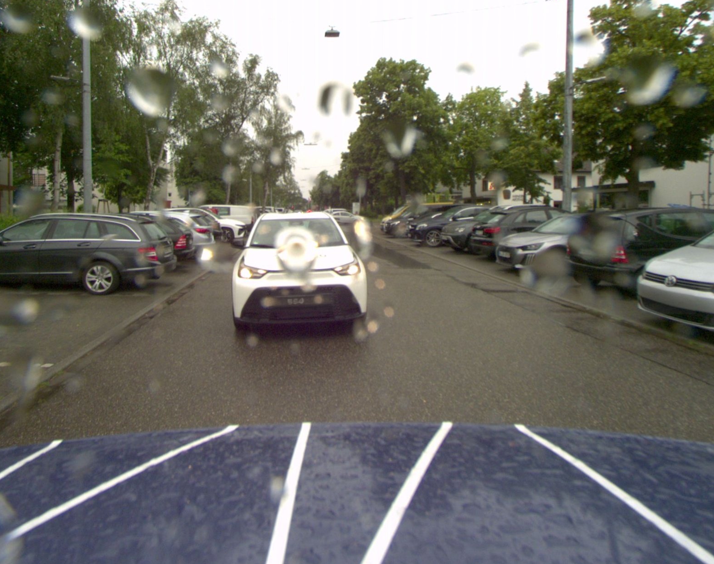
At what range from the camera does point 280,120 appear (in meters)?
43.0

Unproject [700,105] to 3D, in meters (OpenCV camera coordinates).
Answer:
(12.23, -6.43, 15.80)

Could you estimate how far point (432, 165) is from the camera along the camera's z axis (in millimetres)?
31343

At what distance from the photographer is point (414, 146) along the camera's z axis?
29058 mm

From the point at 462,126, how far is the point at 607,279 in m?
29.3

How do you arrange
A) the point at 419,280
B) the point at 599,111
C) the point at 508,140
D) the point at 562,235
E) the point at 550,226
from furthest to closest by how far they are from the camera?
the point at 508,140 → the point at 599,111 → the point at 550,226 → the point at 419,280 → the point at 562,235

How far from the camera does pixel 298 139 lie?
148 feet

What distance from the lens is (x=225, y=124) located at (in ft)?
107

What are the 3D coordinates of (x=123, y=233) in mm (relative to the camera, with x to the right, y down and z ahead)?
(-4347, -875, 7183)

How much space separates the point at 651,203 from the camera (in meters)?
30.9

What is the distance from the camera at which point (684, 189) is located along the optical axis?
93.3ft

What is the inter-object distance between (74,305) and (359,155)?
96.9 feet

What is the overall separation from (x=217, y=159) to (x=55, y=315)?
2804cm

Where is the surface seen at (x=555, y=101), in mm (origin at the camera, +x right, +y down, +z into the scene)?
(9310, -8625, 20010)

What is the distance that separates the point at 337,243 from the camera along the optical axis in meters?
5.96

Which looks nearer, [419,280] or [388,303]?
[388,303]

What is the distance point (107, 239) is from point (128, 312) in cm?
146

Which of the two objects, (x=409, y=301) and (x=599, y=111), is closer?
(x=409, y=301)

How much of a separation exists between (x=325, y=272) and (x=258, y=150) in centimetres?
3328

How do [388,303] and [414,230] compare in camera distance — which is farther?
[414,230]

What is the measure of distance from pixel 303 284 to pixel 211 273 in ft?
22.9

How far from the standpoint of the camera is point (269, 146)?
3586 centimetres

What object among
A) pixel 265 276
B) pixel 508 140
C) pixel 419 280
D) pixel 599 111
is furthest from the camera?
pixel 508 140
